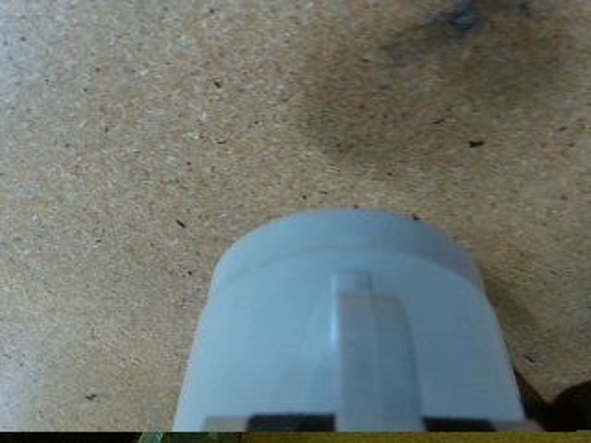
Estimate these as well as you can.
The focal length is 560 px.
Query: What is the distance between the spot at 292,144 and the spot at 566,388, measured point to point? I need it in mm. Answer in a sentence.
Result: The distance from the spot at 292,144 to the spot at 566,388 is 229 mm.
Query: I'm wondering how far the spot at 36,165 is from the spot at 47,85. I need it in mm. Answer in a sentence.
Result: A straight line from the spot at 47,85 to the spot at 36,165 would be 36 mm long.
Query: Which sits in front relative to the camera, the spot at 17,39 or the spot at 292,144? Answer in a sentence.
Result: The spot at 17,39 and the spot at 292,144 differ in depth, and the closer of them is the spot at 17,39.
Query: Estimate the distance from the camera to the spot at 47,85. I need it in mm. Answer in a sentence.
Result: The distance between the lens and the spot at 47,85 is 188 mm.
Query: Looking at this photo, what's the depth of the spot at 36,165? I need it in mm. Answer in a sentence.
Result: The camera's distance to the spot at 36,165 comes out to 211 mm.
Query: How far is the spot at 17,39 located from the spot at 213,189? I need it in mm. Answer in a sentence.
Result: The spot at 17,39 and the spot at 213,189 are 82 mm apart.
Query: depth of the spot at 290,202
I need it in mm. Answer in a sentence.
Result: From the look of it, the spot at 290,202 is 224 mm from the camera.
Query: does the spot at 566,388 exceed 170 mm in distance from the camera
Result: Yes
